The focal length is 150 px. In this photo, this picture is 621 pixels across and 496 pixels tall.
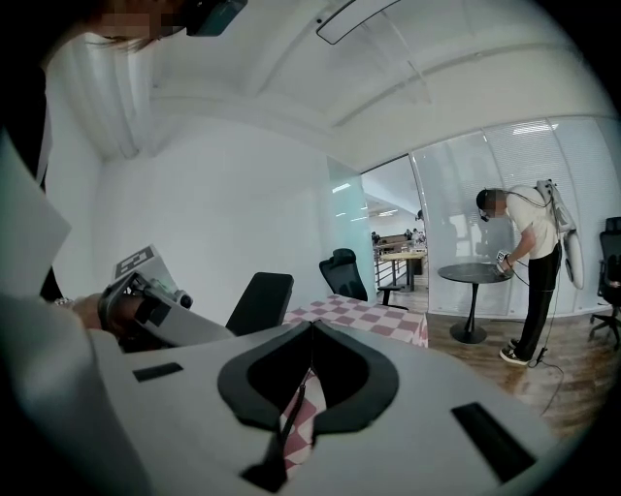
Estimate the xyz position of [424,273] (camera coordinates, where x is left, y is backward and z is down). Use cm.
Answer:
(-249.1, -273.3, 47.9)

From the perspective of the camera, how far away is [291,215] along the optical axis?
4.315 feet

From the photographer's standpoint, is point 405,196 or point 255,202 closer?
point 255,202

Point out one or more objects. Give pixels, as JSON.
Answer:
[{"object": "round black table", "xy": [474, 275]}]

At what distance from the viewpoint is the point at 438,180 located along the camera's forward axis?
1.454 m

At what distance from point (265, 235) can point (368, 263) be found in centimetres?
154.9

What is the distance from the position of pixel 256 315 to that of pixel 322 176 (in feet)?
5.581

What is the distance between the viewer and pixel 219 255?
0.944 m

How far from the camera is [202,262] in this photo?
2.843 feet

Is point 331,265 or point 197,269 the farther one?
point 331,265

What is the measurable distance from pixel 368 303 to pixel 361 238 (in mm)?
1419

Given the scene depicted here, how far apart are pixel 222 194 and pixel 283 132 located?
920 millimetres

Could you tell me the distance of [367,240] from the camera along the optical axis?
206.5cm

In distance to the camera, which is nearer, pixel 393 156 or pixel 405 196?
pixel 393 156

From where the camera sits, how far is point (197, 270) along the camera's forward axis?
33.34 inches

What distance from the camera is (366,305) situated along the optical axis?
678 millimetres

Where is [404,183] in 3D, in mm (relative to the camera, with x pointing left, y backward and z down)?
(-1557, -2080, -1146)

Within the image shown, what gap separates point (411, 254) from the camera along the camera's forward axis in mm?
2304
